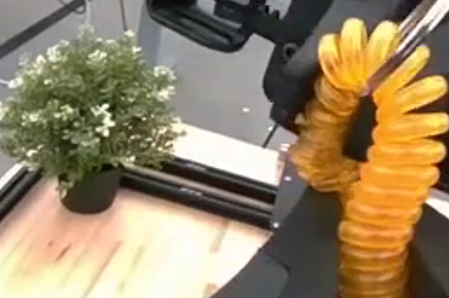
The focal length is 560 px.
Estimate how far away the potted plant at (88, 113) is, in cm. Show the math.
Real span ≈ 16.2 cm
Endpoints: (31, 58), (143, 165)
Span in pixels = √((143 − 31)² + (165 − 58)²) = 155 px
Distance from the camera = focal length × real span ÷ span in pixels = 560 × 16.2 ÷ 155 = 58.5 cm
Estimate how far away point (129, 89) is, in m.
0.624
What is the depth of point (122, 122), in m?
0.605
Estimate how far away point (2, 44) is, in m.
2.597
